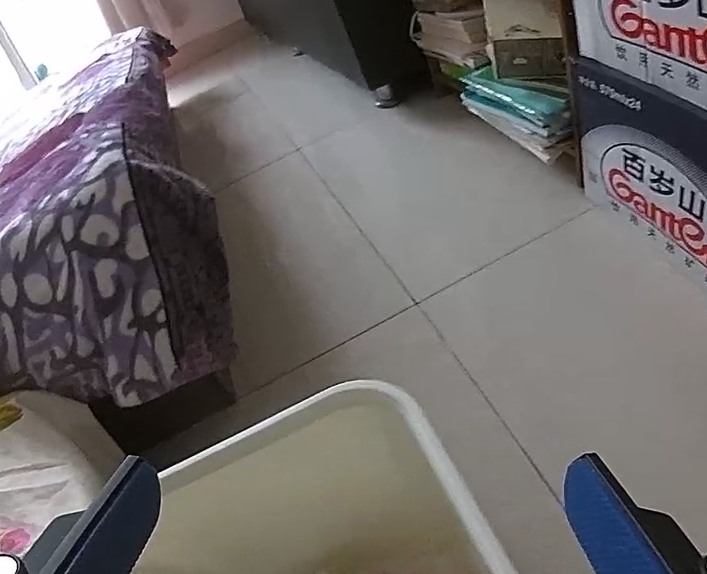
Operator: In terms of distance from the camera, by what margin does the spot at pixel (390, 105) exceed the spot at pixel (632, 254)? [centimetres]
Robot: 50.9
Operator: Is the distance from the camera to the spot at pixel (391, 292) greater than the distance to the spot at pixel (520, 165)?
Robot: No.
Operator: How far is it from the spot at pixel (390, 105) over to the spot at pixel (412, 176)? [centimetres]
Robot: 31.7
